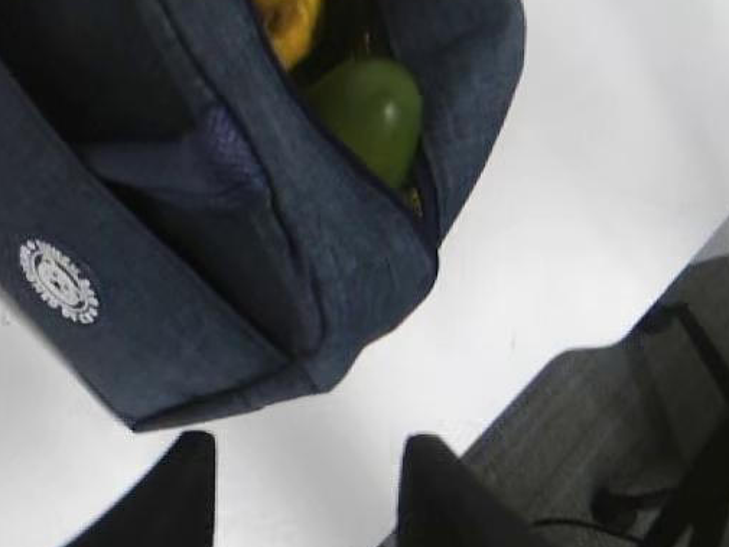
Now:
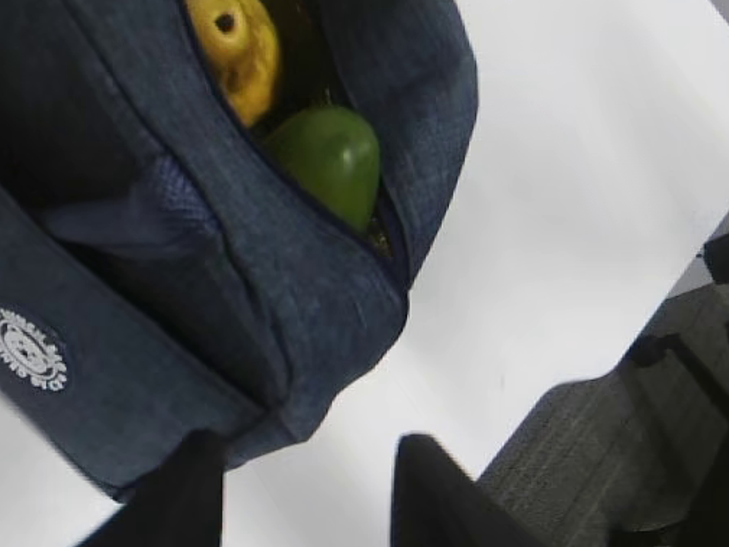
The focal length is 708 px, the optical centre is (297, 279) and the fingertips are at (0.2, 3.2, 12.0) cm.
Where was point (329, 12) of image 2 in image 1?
out of view
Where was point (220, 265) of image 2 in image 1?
[265, 220]
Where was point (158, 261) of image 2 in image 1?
[201, 210]
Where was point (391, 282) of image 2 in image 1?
[424, 244]
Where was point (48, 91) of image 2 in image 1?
[102, 29]
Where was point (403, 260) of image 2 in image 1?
[434, 221]
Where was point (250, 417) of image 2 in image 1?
[275, 365]
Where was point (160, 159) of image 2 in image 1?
[214, 110]
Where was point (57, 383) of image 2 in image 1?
[87, 316]
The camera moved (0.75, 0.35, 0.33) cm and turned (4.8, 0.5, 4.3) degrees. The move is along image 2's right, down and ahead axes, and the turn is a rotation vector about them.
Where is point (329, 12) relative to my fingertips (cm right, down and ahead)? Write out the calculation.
In image 1: out of view, so can't triangulate
Depth ≈ 22.9 cm
Right of the camera = (x − centre x) × depth ÷ focal length = (329 − 297) × 22.9 ÷ 708 = 1.0 cm
Down from the camera = (y − centre y) × depth ÷ focal length = (12 − 279) × 22.9 ÷ 708 = -8.6 cm
Offset = (right, down, depth) − fingertips = (1.0, -8.6, 22.9) − (0.2, 3.2, 12.0) = (0.8, -11.8, 10.9) cm
Would the fingertips close on that exact spot? no
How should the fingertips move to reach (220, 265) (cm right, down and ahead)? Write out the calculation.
In image 1: (265, 220)
Lens distortion: small
Corrected for the turn = (265, 220) rotated by (-4.8, -0.5, -4.3) degrees = (257, 282)
Shift in x = 257 − 220 = 37 px
Pixels from centre = 257 − 297 = -40 px
Depth = (focal length × move right − pixels from centre × move ahead) ÷ shift = (708 × 0.75 − (-40) × 0.33) ÷ 37 = (531 − (-13.2)) ÷ 37 = 544.2 ÷ 37 = 14.7 cm
Right of the camera = (x − centre x) × depth ÷ focal length = (220 − 297) × 14.7 ÷ 708 = -1.6 cm
Down from the camera = (y − centre y) × depth ÷ focal length = (265 − 279) × 14.7 ÷ 708 = -0.3 cm
Offset = (right, down, depth) − fingertips = (-1.6, -0.3, 14.7) − (0.2, 3.2, 12.0) = (-1.8, -3.5, 2.7) cm
Would the fingertips close on that exact spot? no
